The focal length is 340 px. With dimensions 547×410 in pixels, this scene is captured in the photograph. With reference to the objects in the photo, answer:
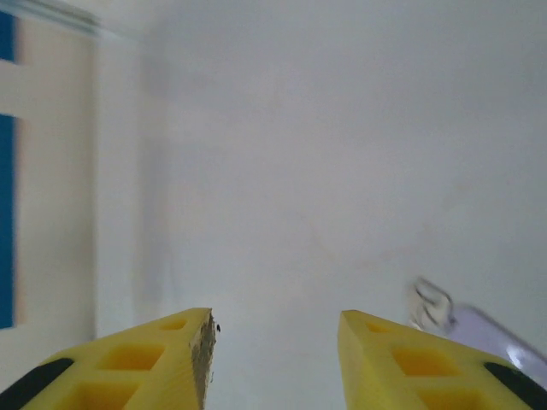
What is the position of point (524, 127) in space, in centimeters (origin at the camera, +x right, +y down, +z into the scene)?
(11.8, -3.6, 15.5)

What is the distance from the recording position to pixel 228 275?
1.087 ft

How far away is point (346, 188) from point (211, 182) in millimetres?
172

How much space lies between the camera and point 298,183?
262 millimetres

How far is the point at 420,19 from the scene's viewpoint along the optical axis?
19.3cm

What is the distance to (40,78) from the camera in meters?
0.694

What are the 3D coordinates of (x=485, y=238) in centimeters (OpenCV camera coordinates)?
(10.7, 1.7, 16.7)

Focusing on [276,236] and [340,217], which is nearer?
[340,217]

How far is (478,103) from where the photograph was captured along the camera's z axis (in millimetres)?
170

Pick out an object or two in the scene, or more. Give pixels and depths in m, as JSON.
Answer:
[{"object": "key", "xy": [479, 329], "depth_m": 0.167}]

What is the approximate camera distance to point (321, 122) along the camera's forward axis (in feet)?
0.809

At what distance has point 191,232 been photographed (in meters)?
0.389

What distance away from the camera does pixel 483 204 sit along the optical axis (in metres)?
0.168

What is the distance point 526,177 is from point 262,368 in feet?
0.793

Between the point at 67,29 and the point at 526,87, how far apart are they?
87.1 cm

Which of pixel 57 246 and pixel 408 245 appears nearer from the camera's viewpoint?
pixel 408 245

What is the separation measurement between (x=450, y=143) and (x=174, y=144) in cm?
33.0

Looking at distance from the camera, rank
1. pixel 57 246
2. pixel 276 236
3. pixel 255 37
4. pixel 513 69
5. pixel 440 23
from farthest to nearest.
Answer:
pixel 57 246
pixel 255 37
pixel 276 236
pixel 440 23
pixel 513 69
